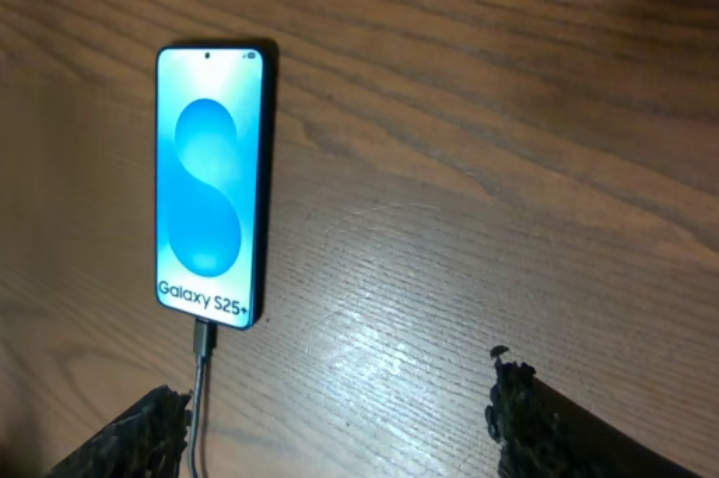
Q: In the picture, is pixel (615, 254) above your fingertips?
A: Yes.
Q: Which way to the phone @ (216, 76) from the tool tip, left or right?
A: That's left.
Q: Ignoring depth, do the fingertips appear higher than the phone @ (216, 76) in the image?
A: No.
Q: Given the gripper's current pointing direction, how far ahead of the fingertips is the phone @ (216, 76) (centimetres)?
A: Around 18.6 cm to go.
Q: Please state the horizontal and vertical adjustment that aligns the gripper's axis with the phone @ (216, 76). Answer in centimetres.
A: Go 5.8 cm left and 5.5 cm up.
